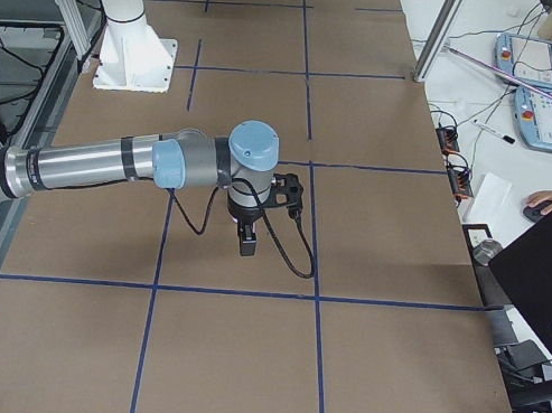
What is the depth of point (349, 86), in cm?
144.2
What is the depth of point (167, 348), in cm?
94.2
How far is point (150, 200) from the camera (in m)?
1.166
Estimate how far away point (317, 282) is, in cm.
103.0
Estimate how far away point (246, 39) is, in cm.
158.1
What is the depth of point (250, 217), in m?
0.750
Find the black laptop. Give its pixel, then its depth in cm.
(544, 274), 83.9 cm
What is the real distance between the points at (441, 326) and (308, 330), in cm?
31.4
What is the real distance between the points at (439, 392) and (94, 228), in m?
0.908
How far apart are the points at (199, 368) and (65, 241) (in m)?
0.481
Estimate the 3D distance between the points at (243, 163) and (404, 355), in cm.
64.9
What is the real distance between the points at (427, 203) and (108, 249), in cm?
88.3
